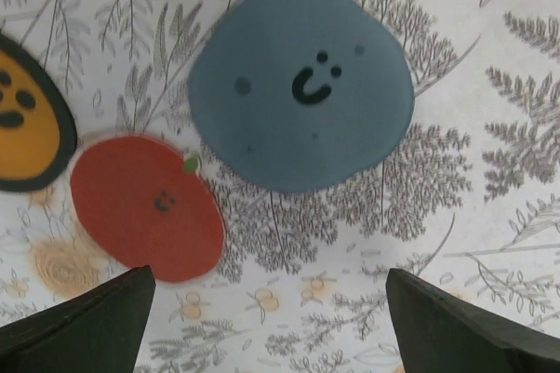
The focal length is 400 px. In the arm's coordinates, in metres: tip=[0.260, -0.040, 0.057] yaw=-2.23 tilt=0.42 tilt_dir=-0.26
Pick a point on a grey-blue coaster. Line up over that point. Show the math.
Grey-blue coaster: at (300, 91)
Spot straight below the gripper: (287, 218)
Error right in the picture ≈ 0.005 m
Error up in the picture ≈ 0.058 m
Picture right, in the arm's axes = (cos(yaw), sin(yaw)) = (cos(-2.23), sin(-2.23)) = (-0.612, -0.790)
Picture up, in the arm's axes = (-sin(yaw), cos(yaw)) = (0.790, -0.612)
Move = error right × picture right + error up × picture up = 0.005 × (-0.612, -0.790) + 0.058 × (0.790, -0.612) = (0.043, -0.039) m
New position = tip + move = (0.260, -0.040) + (0.043, -0.039) = (0.303, -0.079) m
Length of the move = √(0.043² + (-0.039)²) = 0.058 m
Already lined up (within 0.02 m)? 0.058 ≥ 0.02, so no
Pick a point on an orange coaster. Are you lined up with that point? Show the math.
Orange coaster: at (148, 212)
Spot straight below the gripper: (287, 218)
Error right in the picture ≈ -0.070 m
Error up in the picture ≈ -0.003 m
Picture right, in the arm's axes = (cos(yaw), sin(yaw)) = (cos(-2.23), sin(-2.23)) = (-0.612, -0.790)
Picture up, in the arm's axes = (-sin(yaw), cos(yaw)) = (0.790, -0.612)
Move = error right × picture right + error up × picture up = -0.070 × (-0.612, -0.790) + (-0.003) × (0.790, -0.612) = (0.040, 0.057) m
New position = tip + move = (0.260, -0.040) + (0.040, 0.057) = (0.300, 0.017) m
Length of the move = √(0.040² + 0.057²) = 0.070 m
Lined up (within 0.02 m)? 0.070 ≥ 0.02, so no
